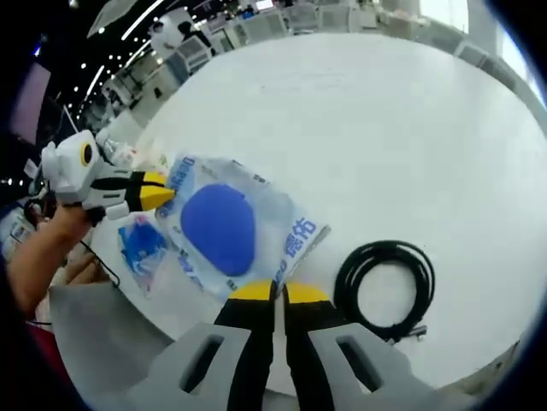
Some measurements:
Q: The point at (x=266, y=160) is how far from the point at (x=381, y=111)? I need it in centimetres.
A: 22.4 cm
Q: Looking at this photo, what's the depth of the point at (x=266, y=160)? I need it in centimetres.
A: 26.8 cm
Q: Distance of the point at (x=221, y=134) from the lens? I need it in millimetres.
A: 336 mm
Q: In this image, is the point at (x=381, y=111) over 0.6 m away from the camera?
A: no
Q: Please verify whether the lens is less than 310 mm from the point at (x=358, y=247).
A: yes
